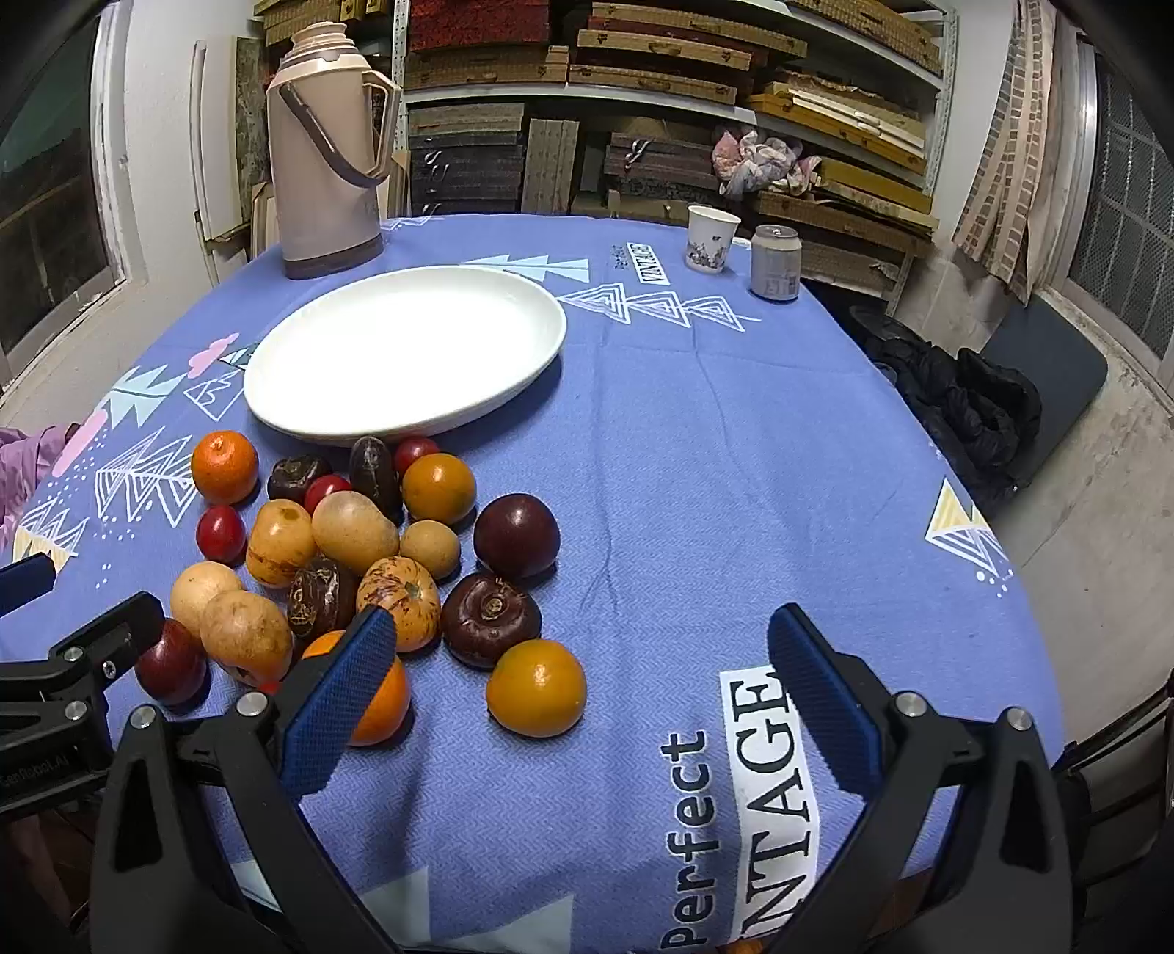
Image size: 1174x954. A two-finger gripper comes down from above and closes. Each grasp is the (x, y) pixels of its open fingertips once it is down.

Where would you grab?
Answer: [[463, 699], [611, 696]]

